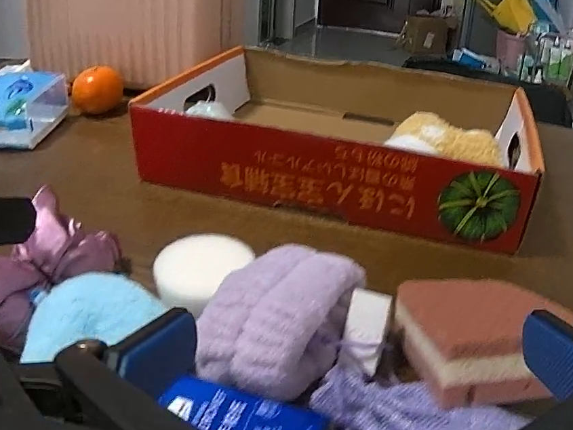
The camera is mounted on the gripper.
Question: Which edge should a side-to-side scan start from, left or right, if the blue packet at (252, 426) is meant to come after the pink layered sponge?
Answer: right

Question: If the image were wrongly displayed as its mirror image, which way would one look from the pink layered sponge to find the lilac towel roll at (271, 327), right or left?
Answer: right

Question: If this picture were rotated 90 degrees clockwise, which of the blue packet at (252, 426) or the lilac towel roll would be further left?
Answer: the blue packet

